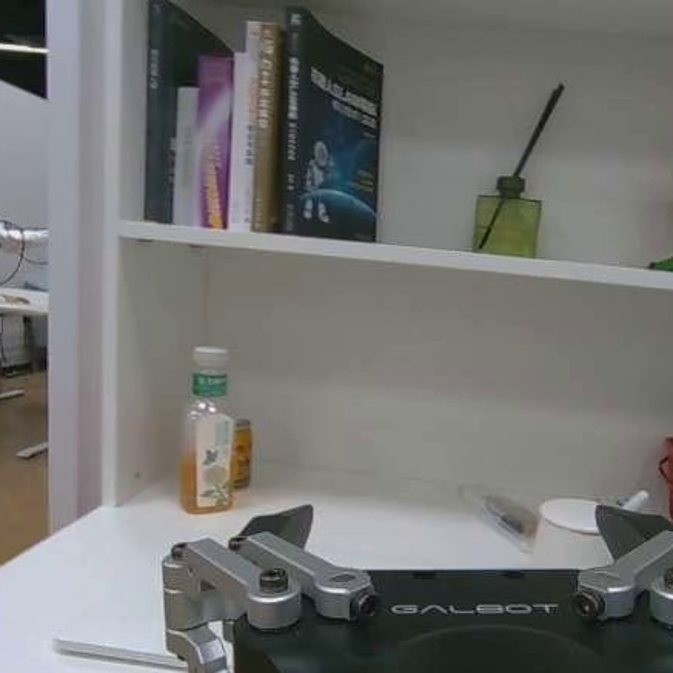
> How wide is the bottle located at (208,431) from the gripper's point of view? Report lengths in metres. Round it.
~0.05 m
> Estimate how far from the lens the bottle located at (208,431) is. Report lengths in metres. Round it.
~0.70 m
